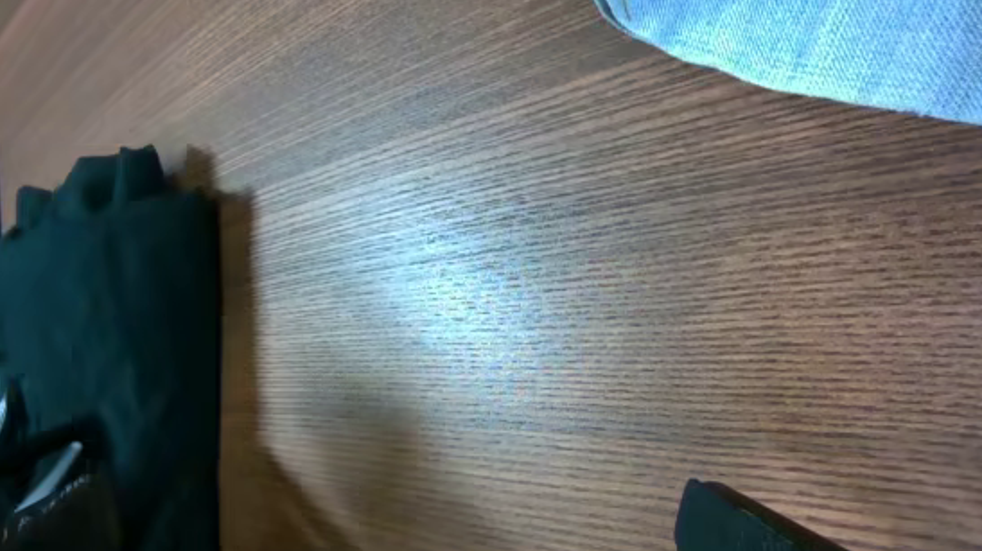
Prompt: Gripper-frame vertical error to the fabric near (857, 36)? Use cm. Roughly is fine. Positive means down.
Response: -7

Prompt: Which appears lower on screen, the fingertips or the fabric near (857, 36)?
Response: the fingertips

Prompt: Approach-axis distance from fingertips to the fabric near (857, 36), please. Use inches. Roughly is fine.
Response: 2

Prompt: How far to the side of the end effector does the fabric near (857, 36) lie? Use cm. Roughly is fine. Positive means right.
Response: 9

